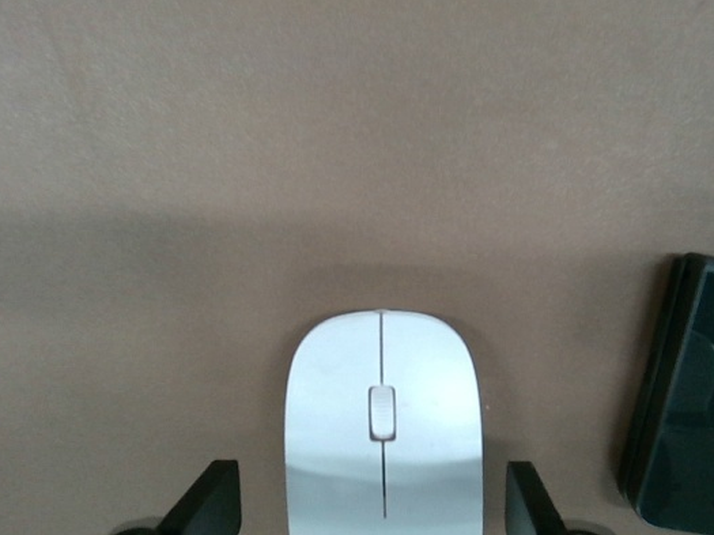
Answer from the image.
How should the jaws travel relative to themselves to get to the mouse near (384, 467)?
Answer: right 0.004 m, up 0.017 m and back 0.015 m
